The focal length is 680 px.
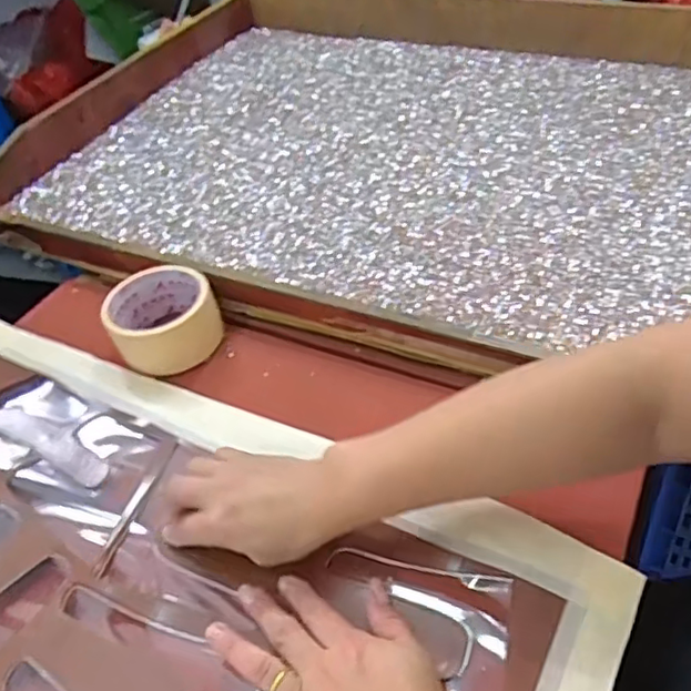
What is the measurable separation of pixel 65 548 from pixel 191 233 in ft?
1.212

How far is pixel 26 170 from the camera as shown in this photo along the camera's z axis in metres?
0.889

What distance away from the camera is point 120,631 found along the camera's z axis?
0.458 meters

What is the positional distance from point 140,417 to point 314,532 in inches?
8.60

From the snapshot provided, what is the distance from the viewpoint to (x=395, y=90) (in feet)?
2.995

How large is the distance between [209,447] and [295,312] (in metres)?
0.143

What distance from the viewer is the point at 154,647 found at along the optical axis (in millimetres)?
449

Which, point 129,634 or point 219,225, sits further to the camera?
point 219,225

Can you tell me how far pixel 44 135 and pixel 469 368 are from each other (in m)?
0.663

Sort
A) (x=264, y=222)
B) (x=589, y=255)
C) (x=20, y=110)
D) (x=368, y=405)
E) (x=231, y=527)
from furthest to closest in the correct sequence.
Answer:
(x=20, y=110), (x=264, y=222), (x=589, y=255), (x=368, y=405), (x=231, y=527)

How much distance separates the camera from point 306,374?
1.944 feet

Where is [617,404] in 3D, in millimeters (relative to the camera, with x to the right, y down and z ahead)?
(147, 32, 352)

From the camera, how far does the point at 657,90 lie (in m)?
0.790

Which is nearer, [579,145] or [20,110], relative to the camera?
[579,145]

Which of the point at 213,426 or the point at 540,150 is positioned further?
the point at 540,150

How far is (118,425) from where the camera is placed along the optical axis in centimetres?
57.4

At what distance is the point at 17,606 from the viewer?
47.4 centimetres

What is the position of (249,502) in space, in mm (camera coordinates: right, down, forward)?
(-59, 99, 436)

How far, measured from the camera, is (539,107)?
0.830 m

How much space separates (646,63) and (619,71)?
0.125 feet

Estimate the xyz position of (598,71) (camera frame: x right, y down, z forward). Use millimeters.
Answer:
(329, -357, 844)

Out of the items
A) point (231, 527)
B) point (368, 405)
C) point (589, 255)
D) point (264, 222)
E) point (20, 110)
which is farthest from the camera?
point (20, 110)

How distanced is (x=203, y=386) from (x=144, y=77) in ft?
1.989
